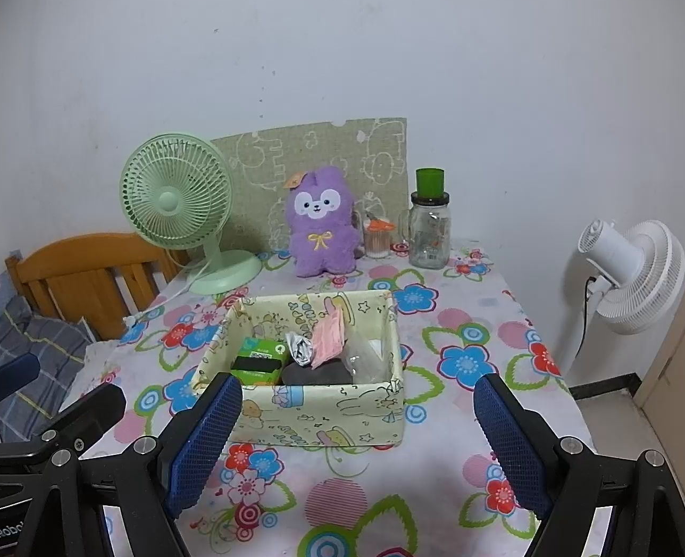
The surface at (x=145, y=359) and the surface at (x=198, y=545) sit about 33.0 cm from each other.
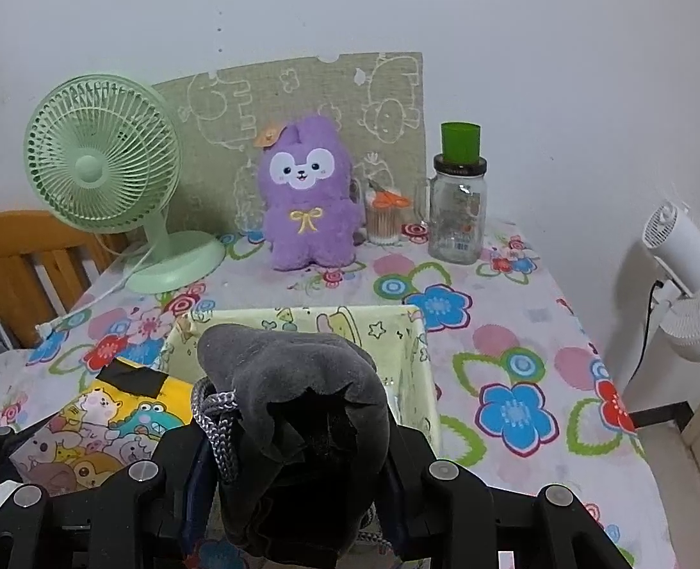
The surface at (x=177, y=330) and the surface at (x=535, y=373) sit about 34.0 cm from each other.
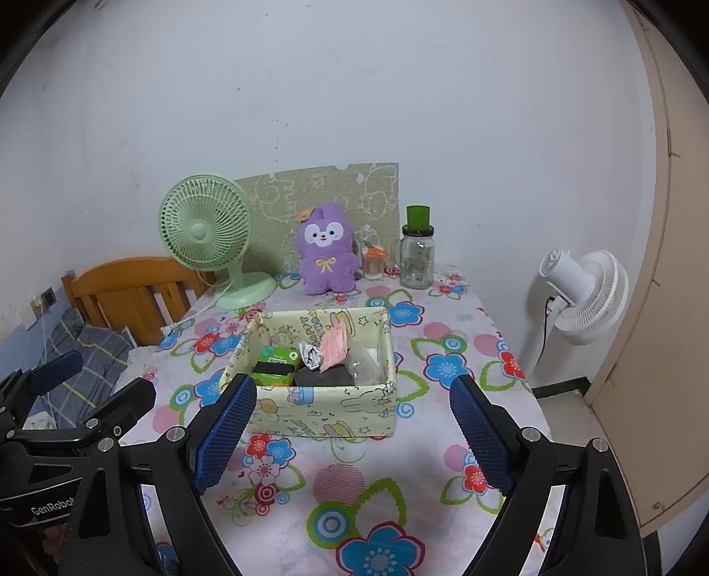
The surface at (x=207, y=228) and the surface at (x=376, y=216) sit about 41.4 cm from each other.
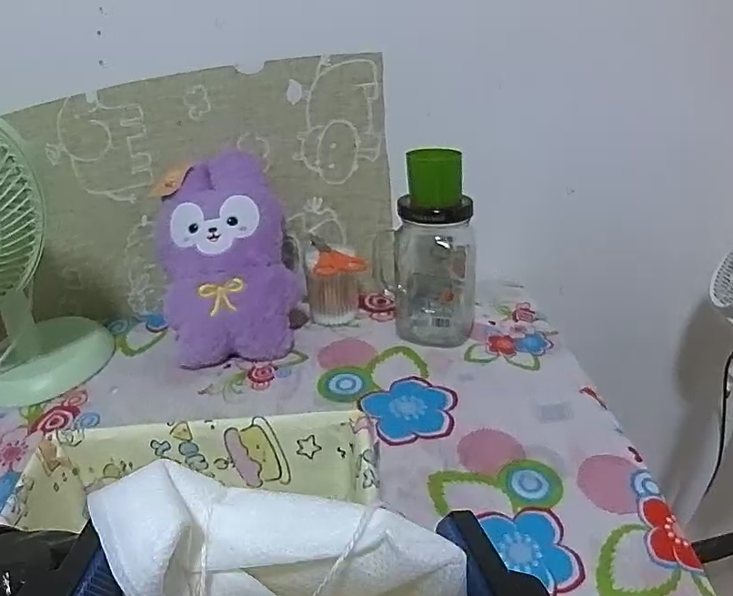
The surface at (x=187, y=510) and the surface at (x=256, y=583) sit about 1.9 cm from each other.
